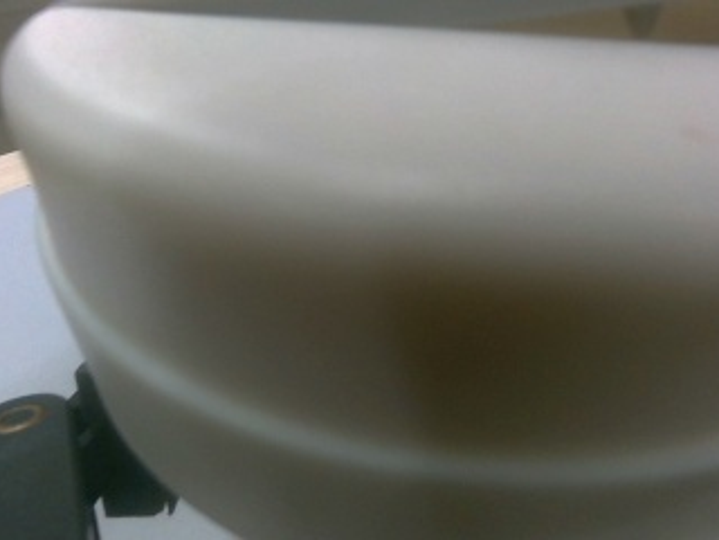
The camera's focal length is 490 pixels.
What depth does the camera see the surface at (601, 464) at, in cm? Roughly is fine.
6 centimetres
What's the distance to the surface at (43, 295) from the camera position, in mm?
181 millimetres
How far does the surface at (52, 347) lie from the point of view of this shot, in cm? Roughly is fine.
16 centimetres
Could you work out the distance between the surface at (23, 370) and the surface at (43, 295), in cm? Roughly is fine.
4 centimetres
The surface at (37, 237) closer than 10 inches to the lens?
yes
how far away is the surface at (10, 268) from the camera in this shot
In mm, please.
193 millimetres
